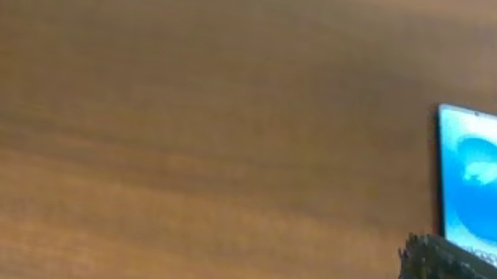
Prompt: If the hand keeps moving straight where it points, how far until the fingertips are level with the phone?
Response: 24.1 cm

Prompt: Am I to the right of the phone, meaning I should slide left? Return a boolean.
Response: false

